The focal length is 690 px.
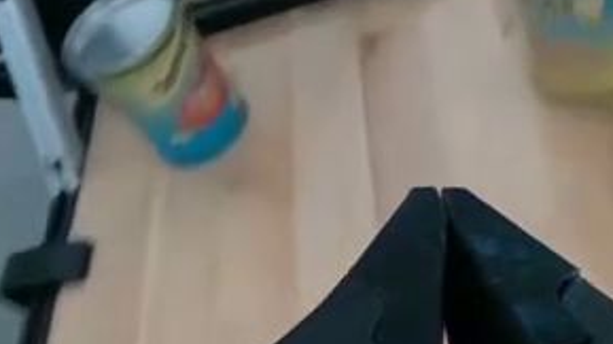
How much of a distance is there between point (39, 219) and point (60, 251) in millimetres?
63

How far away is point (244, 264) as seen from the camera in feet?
1.275

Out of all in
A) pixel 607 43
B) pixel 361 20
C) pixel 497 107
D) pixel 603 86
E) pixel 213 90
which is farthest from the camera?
pixel 361 20

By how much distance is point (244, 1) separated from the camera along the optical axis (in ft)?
1.602

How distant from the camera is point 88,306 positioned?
41.6 cm

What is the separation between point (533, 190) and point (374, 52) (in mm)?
145

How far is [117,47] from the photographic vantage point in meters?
0.380

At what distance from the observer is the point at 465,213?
9.5cm

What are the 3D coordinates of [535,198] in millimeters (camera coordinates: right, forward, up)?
(115, 341, -13)

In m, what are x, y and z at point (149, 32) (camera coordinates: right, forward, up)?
(-0.083, 0.374, 0.075)

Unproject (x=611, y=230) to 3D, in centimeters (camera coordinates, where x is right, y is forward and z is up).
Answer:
(14.4, 31.8, -2.8)

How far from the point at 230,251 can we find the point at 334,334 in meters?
0.337

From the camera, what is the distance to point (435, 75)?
16.02 inches

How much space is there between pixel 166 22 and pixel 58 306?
17.7 centimetres

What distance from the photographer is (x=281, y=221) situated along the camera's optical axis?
15.56 inches

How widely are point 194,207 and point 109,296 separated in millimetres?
67

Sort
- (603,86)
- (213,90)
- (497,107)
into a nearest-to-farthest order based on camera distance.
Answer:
1. (603,86)
2. (497,107)
3. (213,90)

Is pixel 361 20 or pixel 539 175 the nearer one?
pixel 539 175

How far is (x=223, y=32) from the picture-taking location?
50.1 cm

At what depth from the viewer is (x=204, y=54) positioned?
40.4 cm

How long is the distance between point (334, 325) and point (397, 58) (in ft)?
1.223

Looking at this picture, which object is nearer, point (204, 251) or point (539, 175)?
point (539, 175)

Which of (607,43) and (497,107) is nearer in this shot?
(607,43)
